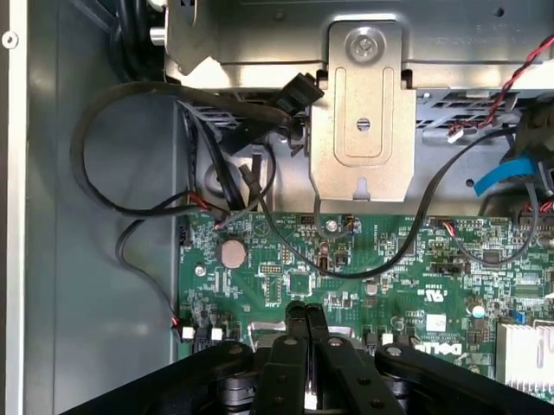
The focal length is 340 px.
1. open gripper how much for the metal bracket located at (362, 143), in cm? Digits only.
4.7
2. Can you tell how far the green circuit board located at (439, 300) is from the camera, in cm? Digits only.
23.6
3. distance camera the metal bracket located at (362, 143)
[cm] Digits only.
15.8
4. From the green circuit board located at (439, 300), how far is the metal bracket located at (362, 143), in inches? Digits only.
5.6
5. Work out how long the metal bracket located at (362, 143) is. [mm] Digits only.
82
